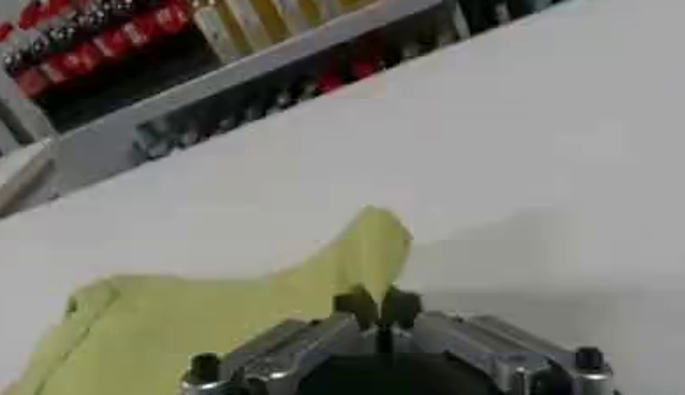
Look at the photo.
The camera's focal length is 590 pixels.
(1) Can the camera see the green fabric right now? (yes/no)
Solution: Yes.
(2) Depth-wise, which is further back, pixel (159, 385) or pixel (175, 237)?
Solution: Pixel (175, 237).
